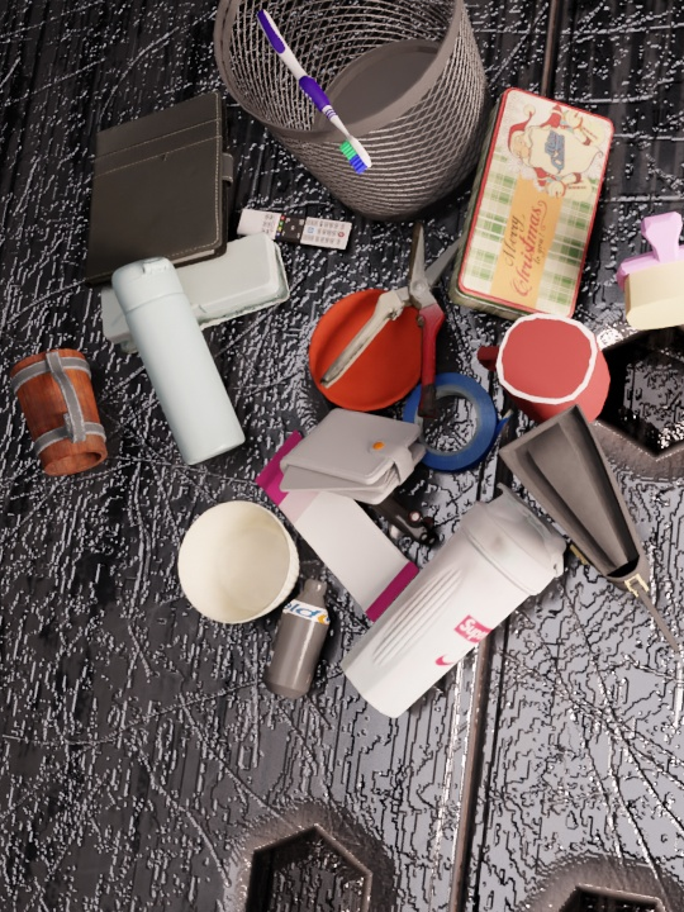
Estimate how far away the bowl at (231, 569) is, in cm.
111.4
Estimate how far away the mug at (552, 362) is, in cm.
104.2
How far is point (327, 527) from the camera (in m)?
1.10
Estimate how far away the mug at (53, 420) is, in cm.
119.3
